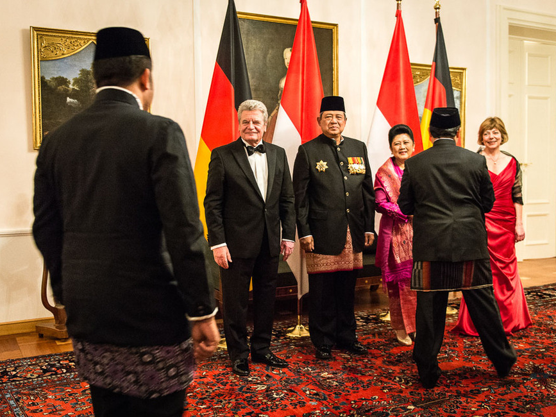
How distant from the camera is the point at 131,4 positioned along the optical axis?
14.7 feet

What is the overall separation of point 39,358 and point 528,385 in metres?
3.03

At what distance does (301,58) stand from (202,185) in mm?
1316

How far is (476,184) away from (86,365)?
224 centimetres

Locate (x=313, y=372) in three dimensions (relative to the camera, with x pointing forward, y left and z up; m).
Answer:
(3.11, -0.21, -0.99)

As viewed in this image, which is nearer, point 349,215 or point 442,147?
point 442,147

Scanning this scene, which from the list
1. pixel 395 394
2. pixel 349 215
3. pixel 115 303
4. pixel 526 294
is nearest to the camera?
pixel 115 303

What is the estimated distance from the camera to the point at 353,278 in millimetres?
3558

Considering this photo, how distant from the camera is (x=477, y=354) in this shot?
3.39 meters

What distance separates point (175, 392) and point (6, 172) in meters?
3.43

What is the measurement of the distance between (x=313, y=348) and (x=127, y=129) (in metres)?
2.67

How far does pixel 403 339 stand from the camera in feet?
12.1

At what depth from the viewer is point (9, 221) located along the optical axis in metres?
4.15

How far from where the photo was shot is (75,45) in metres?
4.29

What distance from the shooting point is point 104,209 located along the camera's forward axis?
4.29 feet

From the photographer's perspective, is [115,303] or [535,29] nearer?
[115,303]

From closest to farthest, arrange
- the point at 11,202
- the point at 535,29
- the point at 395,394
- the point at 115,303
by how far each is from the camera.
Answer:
the point at 115,303 → the point at 395,394 → the point at 11,202 → the point at 535,29

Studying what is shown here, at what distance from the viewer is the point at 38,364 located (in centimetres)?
333

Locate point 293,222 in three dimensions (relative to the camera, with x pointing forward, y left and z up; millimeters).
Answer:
(3331, -99, -89)

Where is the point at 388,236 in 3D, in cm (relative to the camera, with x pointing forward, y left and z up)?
(368, -78, -20)

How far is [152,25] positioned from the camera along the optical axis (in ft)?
14.9

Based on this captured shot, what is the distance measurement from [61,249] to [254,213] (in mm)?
1733

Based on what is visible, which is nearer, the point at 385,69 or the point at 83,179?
the point at 83,179
